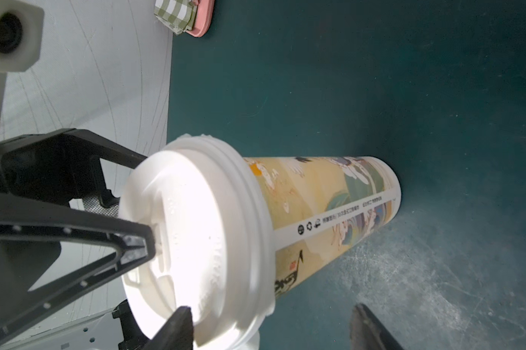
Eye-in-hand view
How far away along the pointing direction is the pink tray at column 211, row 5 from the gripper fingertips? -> 41.5 cm
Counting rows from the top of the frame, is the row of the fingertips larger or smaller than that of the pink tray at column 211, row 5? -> larger
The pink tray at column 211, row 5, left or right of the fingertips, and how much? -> left 8.7 cm
